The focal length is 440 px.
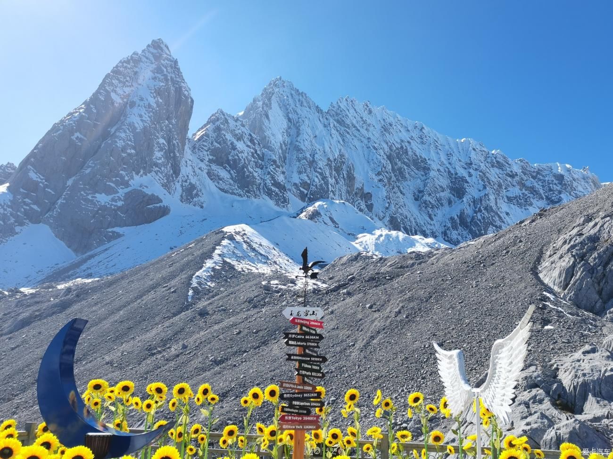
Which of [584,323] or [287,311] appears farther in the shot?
[584,323]

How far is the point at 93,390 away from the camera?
4.82 m

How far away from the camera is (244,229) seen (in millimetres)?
58719

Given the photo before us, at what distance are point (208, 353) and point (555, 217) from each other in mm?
26613

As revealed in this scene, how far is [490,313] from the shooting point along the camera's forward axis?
22.5 m

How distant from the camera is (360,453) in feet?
28.3

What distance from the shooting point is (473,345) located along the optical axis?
19.9 metres

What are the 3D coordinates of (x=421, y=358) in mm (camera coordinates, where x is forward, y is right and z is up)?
(19656, 5161, -5805)

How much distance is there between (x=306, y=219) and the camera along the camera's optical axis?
261 feet

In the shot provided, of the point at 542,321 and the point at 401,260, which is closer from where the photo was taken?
the point at 542,321

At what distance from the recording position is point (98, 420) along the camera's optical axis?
14.1 feet

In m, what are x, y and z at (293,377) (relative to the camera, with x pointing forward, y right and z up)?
(20.95, -0.64, -7.07)

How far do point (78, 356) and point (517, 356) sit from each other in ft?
108

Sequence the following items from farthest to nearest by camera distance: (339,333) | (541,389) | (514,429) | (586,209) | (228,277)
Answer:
(228,277)
(586,209)
(339,333)
(541,389)
(514,429)

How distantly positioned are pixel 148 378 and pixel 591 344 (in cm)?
2119

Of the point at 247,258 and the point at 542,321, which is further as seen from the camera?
the point at 247,258

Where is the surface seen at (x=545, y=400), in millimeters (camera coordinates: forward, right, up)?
(12359, 6723, -4832)

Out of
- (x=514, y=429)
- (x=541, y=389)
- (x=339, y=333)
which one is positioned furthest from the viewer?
(x=339, y=333)

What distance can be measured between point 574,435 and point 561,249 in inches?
750

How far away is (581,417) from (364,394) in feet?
26.7

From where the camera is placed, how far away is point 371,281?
1288 inches

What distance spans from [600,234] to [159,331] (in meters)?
29.0

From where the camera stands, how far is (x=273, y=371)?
854 inches
